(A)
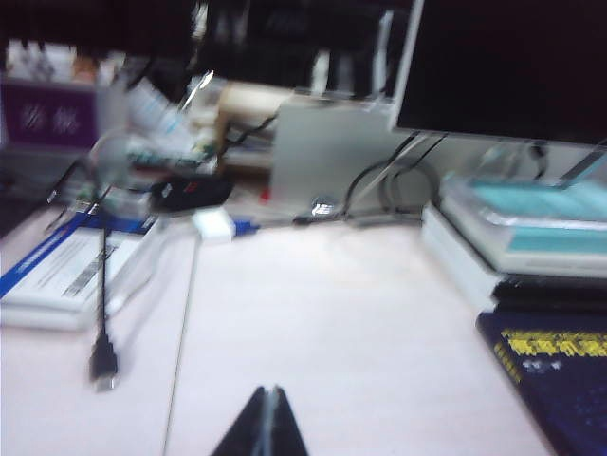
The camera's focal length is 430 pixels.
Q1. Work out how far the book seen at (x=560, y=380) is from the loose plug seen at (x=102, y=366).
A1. Approx. 38.8 cm.

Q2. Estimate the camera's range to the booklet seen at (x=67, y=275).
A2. Approx. 42.9 cm.

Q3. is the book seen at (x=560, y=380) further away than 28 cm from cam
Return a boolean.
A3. True

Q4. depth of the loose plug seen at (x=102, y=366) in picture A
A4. Approx. 34.5 cm.

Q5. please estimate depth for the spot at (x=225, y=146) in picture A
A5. Approx. 68.1 cm.

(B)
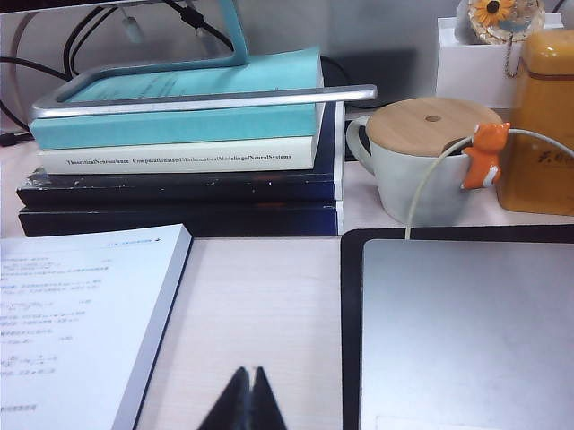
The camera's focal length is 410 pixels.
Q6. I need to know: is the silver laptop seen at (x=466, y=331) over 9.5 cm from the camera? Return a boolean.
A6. True

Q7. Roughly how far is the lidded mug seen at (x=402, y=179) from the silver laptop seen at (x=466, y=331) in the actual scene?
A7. Approx. 13.1 cm.

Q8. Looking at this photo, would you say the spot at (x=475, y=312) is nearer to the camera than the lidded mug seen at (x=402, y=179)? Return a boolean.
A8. True

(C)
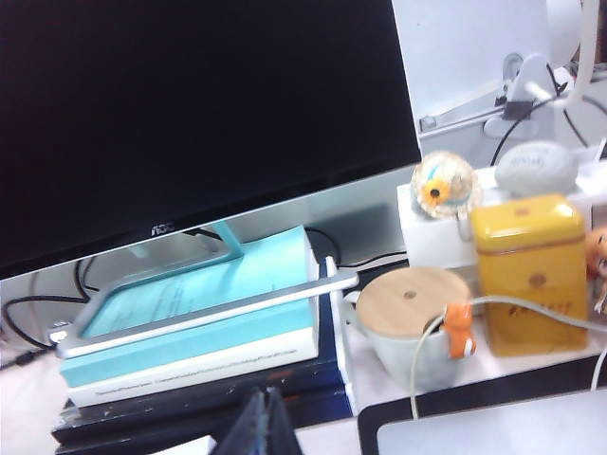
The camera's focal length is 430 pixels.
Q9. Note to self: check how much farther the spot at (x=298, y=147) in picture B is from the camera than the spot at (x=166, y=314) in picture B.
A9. Approx. 5.9 cm.

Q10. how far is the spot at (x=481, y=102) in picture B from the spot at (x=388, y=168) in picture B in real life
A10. Approx. 12.2 cm.

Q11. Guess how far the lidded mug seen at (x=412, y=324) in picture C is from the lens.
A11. Approx. 36.8 cm.

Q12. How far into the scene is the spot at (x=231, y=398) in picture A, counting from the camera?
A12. Approx. 34.7 cm.

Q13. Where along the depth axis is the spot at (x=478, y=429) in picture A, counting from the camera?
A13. Approx. 34.8 cm.

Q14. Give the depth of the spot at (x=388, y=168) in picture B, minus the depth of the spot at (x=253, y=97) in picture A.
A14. -41.7 cm.

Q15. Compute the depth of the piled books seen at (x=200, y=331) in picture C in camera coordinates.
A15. Approx. 41.5 cm.

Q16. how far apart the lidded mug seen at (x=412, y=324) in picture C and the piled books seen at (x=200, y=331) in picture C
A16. Approx. 19.9 cm.

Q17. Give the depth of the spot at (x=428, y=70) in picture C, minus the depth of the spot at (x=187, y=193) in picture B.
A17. 25.9 cm.

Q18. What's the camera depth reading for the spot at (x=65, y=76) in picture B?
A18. Approx. 54.1 cm.

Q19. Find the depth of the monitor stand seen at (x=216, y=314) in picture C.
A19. Approx. 42.2 cm.

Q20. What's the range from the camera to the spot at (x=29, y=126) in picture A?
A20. Approx. 54.6 cm.

